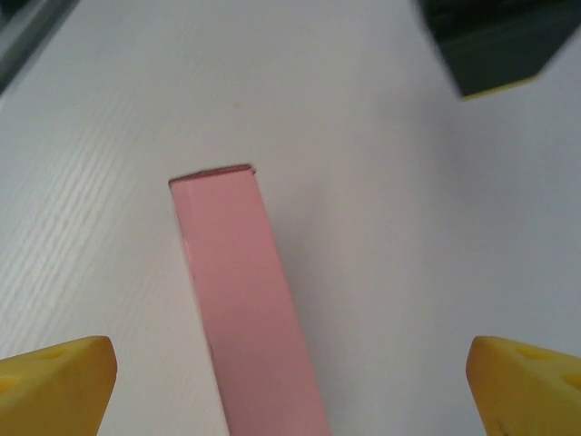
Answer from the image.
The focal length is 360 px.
**I need the depth offset of point <390, 73> relative to point <471, 387>, please. Answer in centimetres. Spell it out.**
twenty-five centimetres

**How far back from the lens is point <347, 141>, in centimetres? Spell it out.**
thirty-one centimetres

**How far from the camera would you say point <314, 34> is, in centimetres? Spell it out.**
thirty-four centimetres

